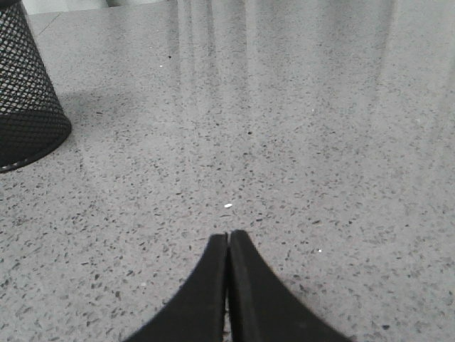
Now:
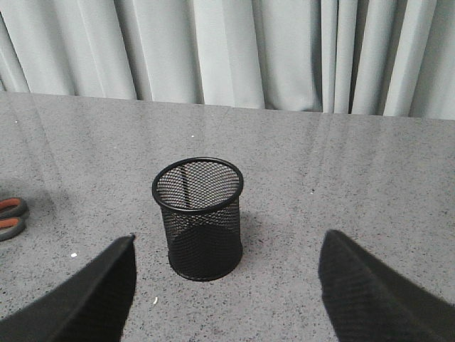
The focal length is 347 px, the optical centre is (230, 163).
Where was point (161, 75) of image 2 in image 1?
out of view
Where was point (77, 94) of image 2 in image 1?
out of view
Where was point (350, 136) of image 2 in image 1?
[210, 11]
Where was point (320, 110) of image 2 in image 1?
[177, 2]
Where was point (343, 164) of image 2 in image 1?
[204, 31]
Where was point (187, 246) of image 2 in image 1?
out of view
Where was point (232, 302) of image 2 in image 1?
[51, 182]
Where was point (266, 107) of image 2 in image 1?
[110, 8]
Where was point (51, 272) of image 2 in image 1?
out of view
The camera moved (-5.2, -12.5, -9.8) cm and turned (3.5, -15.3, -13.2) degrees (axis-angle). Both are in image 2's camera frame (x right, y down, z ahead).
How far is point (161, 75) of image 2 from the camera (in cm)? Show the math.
Same point in image 1: out of view, so can't triangulate
Depth by eye ≈ 70.8 cm
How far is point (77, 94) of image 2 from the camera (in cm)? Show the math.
Same point in image 1: out of view, so can't triangulate
Depth by eye ≈ 80.8 cm
